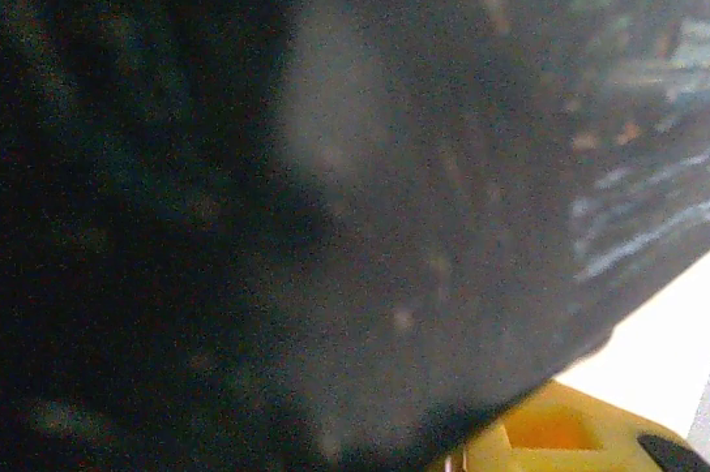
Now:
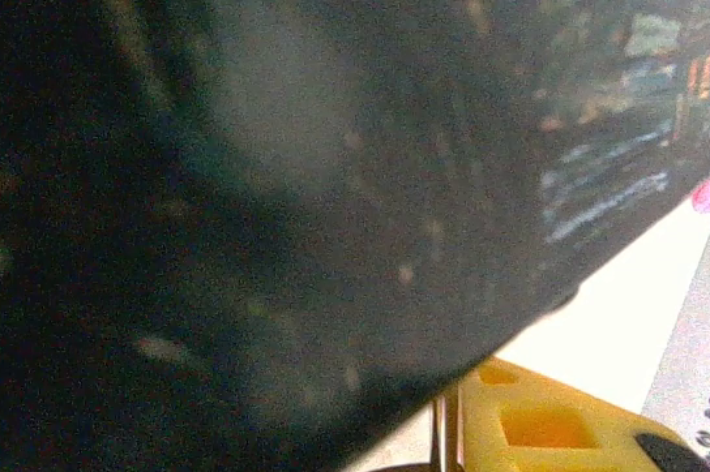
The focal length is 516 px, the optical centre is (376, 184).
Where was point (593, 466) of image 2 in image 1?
on the gripper
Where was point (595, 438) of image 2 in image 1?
on the gripper
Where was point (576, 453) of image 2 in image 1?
on the gripper
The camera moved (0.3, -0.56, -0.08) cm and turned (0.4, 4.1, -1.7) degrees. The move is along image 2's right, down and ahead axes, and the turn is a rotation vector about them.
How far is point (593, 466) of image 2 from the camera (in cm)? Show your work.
In image 1: it moves with the camera, so can't triangulate
Estimated depth ≈ 5.8 cm
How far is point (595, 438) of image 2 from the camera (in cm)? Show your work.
In image 1: it moves with the camera, so can't triangulate
Estimated depth ≈ 6.2 cm
